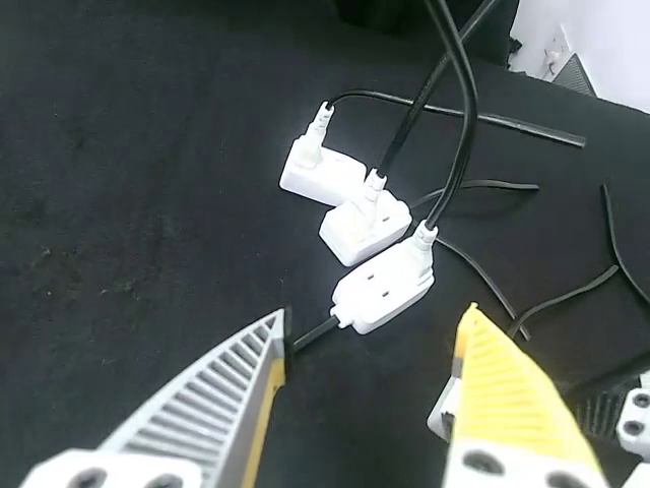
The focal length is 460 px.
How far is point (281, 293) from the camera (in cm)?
24.1
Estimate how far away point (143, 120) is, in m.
0.286
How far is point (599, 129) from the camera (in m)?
0.396
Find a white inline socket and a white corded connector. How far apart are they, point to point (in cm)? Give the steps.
White inline socket: at (358, 229), depth ≈ 25.0 cm
White corded connector: at (396, 279), depth ≈ 23.5 cm
Offset in the image plane ≈ 3.1 cm
Depth offset = 25.0 - 23.5 = 1.5 cm
Total distance = sqrt(offset in the image plane^2 + depth offset^2) = sqrt(3.1^2 + 1.5^2) = 3.4 cm
